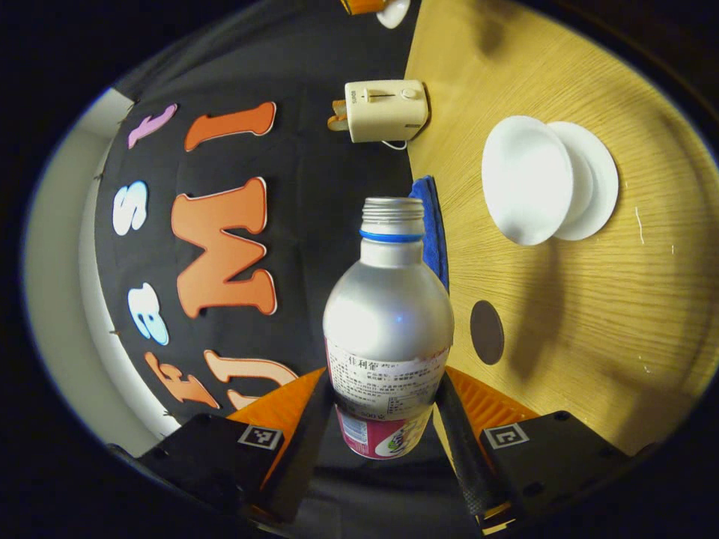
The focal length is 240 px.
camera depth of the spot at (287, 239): 527 millimeters
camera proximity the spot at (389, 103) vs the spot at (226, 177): the spot at (389, 103)
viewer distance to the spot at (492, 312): 240 millimeters
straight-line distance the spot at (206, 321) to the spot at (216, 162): 493 millimeters
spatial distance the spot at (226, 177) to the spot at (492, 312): 657 millimeters
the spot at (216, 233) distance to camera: 513 millimeters
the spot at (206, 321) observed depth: 548 millimeters
